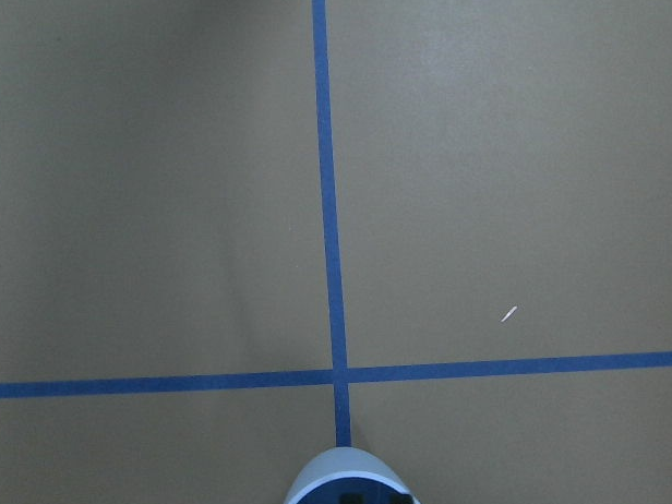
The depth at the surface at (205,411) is 34.3 cm.
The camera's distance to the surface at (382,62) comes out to 38.2 cm.
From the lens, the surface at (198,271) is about 35.7 cm away.
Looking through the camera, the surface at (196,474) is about 33.7 cm away.
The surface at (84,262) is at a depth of 35.7 cm.
